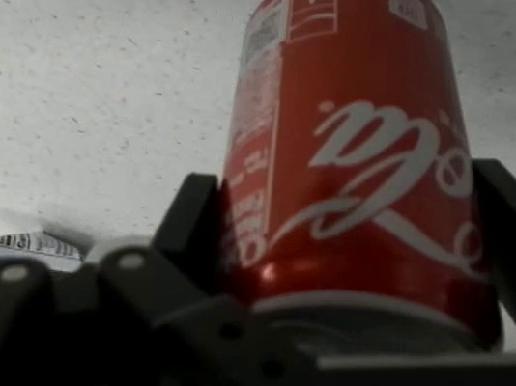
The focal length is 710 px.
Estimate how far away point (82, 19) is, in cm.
35.3
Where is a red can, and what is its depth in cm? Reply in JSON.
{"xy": [353, 251], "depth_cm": 12.3}
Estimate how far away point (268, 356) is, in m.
0.09
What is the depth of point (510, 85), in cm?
33.4
